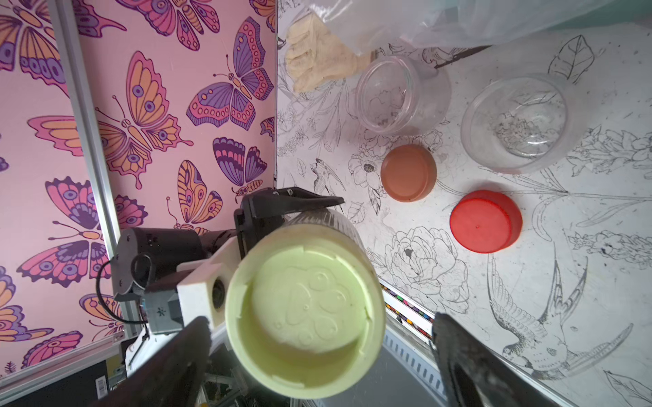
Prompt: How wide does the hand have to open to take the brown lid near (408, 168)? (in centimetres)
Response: 8.3 centimetres

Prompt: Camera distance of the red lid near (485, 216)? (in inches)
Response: 10.5 inches

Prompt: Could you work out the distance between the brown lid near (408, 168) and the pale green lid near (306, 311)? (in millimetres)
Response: 281 millimetres

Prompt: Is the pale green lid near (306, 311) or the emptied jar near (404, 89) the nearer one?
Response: the pale green lid

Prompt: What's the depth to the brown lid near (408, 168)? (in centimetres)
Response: 34.3 centimetres

